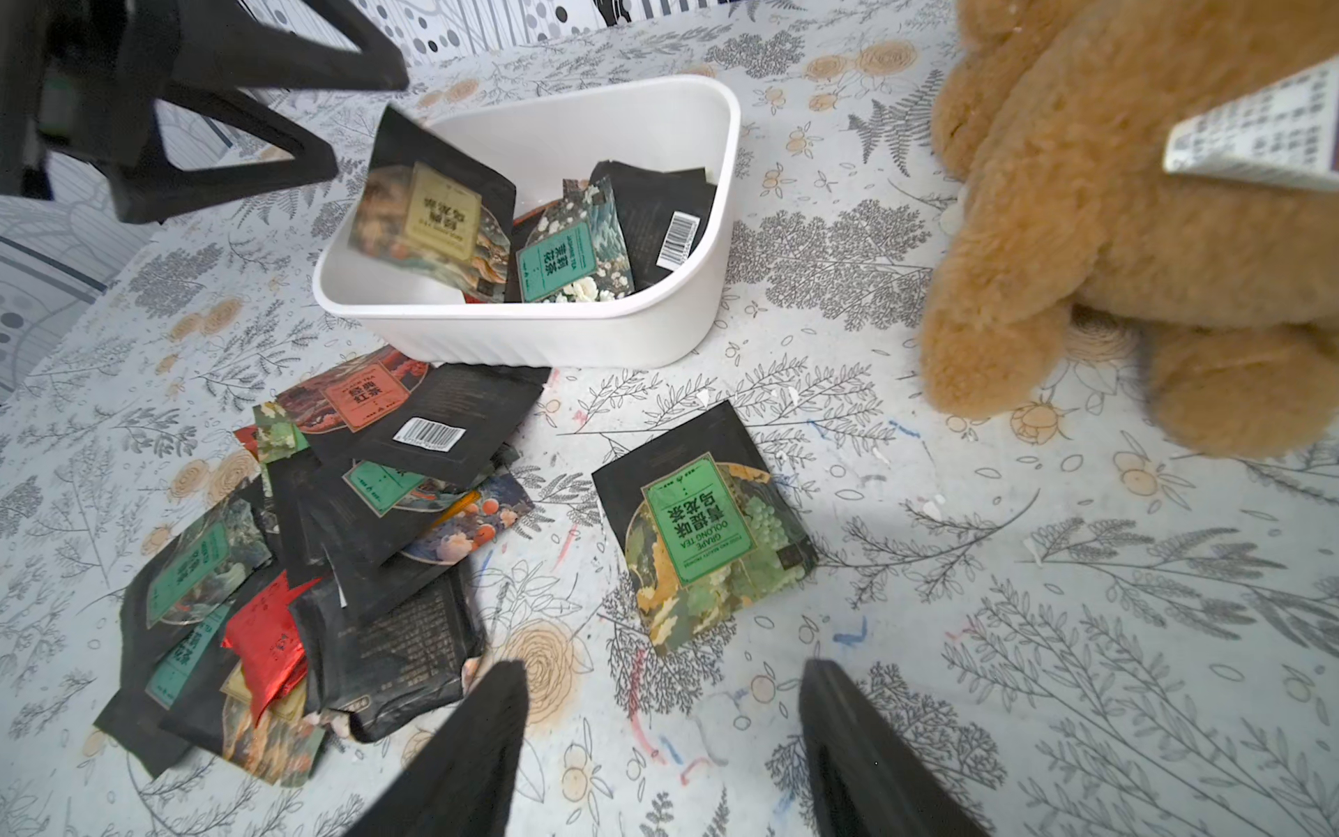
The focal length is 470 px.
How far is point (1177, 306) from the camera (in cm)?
13.8
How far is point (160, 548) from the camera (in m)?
0.30
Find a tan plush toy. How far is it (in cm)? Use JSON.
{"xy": [1201, 257], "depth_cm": 12.3}
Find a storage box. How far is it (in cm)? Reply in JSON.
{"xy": [662, 123], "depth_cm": 30.8}
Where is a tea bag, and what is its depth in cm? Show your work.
Position in the image: (439, 204)
Opposite edges: (416, 272), (465, 154)
Size in the image = √((465 - 416)² + (272 - 154)²) = 128 px
True size ≈ 8.1 cm
Distance from the camera = focal length × true size / size in the image = 470 × 8.1 / 128 = 29.7 cm
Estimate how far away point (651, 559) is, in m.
0.21
